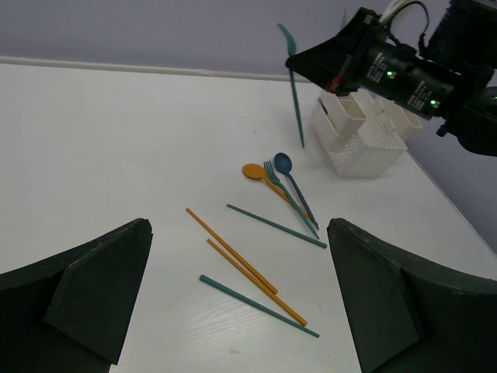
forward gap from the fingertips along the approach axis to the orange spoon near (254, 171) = 30.5 cm
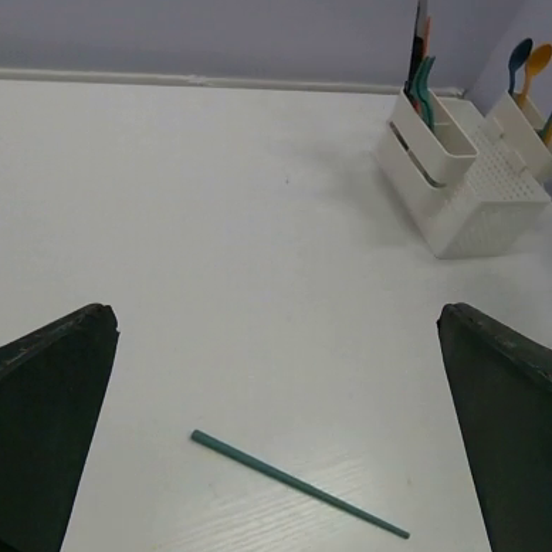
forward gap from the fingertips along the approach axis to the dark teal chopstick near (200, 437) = 7.6 cm
